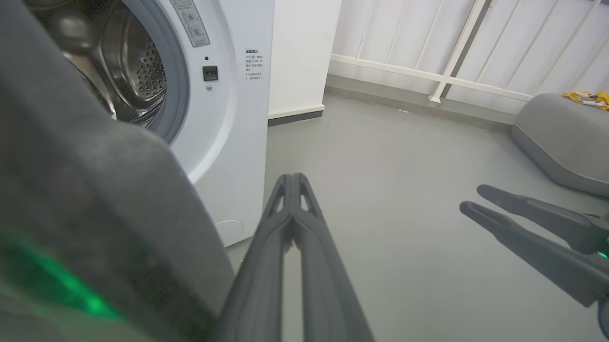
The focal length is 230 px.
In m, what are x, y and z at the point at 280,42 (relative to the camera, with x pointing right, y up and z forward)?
(-0.090, 0.509, 0.958)

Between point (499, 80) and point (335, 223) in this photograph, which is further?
point (499, 80)

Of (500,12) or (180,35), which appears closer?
(180,35)

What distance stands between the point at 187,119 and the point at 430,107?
1.62 m

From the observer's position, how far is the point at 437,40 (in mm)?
1513

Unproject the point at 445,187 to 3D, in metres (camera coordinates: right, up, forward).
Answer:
(0.601, -0.096, 0.977)

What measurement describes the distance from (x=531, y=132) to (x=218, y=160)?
1.73m

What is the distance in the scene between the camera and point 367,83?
1.74m

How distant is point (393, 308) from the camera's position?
1.882 feet

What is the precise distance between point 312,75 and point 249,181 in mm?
798

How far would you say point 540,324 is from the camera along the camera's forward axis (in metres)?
0.57

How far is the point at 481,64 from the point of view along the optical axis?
1.54m

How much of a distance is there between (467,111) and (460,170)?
74.2 cm

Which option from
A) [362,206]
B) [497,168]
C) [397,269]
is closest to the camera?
[397,269]

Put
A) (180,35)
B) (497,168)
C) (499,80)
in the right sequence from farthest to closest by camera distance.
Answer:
(499,80) > (497,168) > (180,35)

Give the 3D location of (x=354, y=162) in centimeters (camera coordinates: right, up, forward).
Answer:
(23.0, 1.3, 103.6)

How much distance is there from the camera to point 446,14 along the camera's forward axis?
1416 mm

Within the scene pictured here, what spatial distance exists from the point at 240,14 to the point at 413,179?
91.8 cm

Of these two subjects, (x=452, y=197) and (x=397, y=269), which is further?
(x=452, y=197)

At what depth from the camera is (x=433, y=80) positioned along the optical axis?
163.0 centimetres

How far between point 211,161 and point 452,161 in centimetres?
116.1

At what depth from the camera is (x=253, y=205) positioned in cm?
56.6

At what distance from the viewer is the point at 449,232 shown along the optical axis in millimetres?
791
